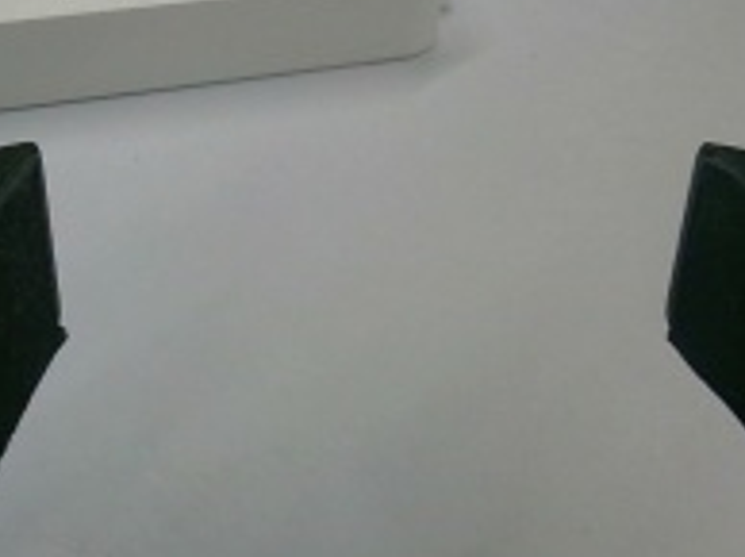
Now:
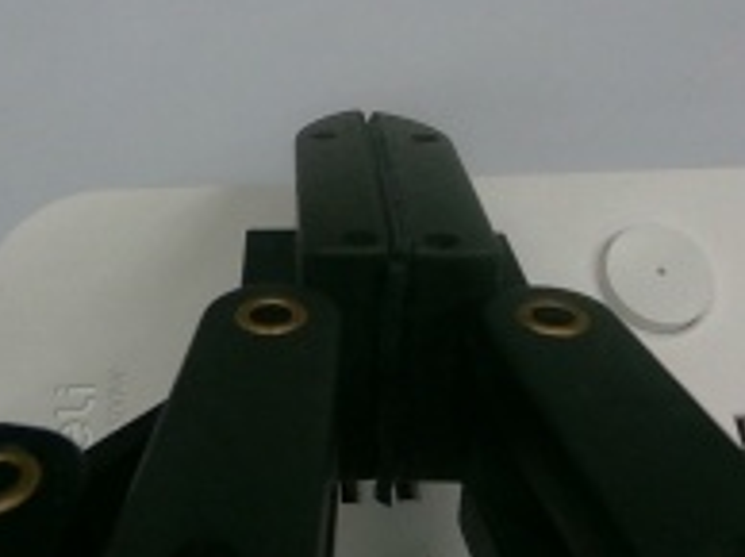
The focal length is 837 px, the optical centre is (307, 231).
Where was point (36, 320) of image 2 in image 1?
out of view
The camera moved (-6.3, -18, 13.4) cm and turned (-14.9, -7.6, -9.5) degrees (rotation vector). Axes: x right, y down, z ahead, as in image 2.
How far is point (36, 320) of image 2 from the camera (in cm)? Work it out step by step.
Match in image 1: out of view, so can't triangulate
Estimated depth ≈ 10.5 cm
